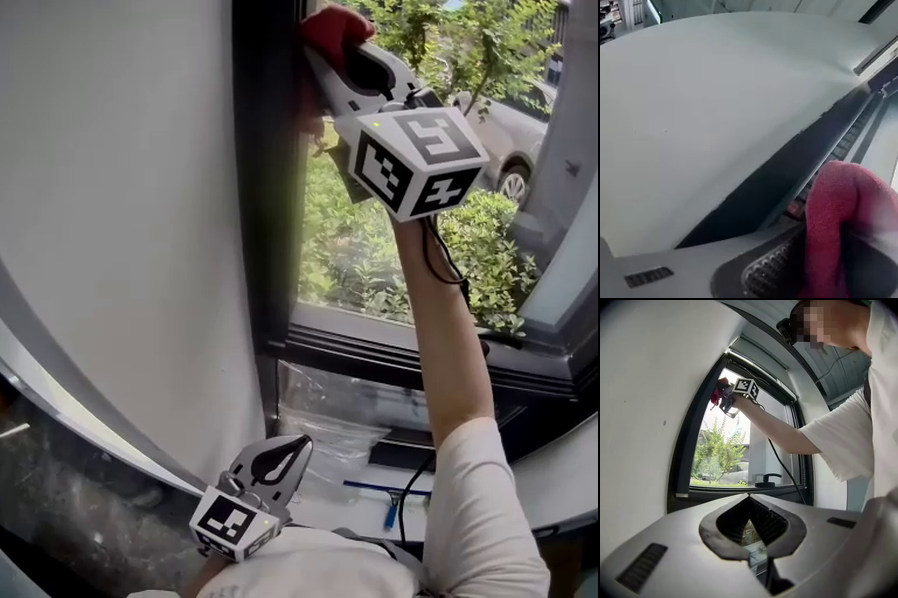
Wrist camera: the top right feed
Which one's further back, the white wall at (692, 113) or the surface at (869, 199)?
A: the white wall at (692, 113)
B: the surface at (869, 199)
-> A
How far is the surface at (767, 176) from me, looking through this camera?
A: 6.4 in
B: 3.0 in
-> A
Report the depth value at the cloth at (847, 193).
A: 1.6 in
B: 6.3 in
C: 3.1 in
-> C
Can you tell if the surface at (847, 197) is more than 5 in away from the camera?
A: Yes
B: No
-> B
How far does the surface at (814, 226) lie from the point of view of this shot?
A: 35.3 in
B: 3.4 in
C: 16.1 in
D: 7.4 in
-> B
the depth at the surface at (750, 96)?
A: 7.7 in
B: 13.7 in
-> A
